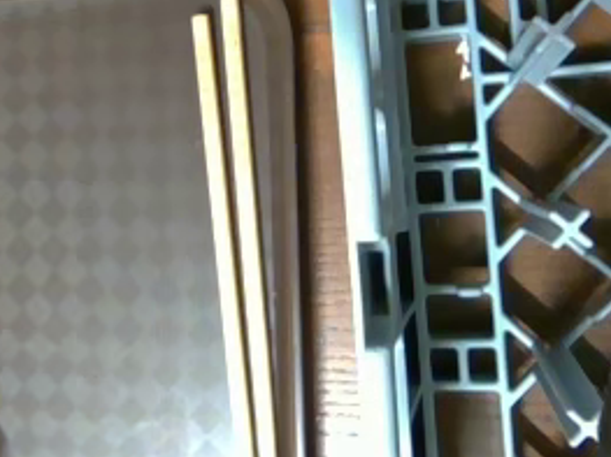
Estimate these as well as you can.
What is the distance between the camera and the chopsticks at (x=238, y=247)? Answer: Its depth is about 31.7 cm.
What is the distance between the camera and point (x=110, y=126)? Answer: Its depth is about 32.8 cm.
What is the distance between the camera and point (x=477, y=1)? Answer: Its depth is about 29.2 cm.
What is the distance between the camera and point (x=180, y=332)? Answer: Its depth is about 32.8 cm.
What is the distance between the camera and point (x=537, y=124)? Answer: Its depth is about 29.7 cm.
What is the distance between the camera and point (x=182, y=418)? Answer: Its depth is about 33.0 cm.
